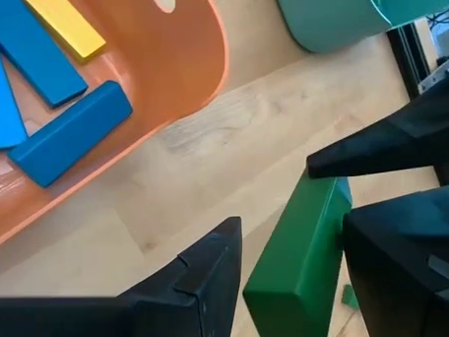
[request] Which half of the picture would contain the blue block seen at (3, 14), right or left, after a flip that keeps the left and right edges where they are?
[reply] left
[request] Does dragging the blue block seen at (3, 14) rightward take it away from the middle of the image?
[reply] no
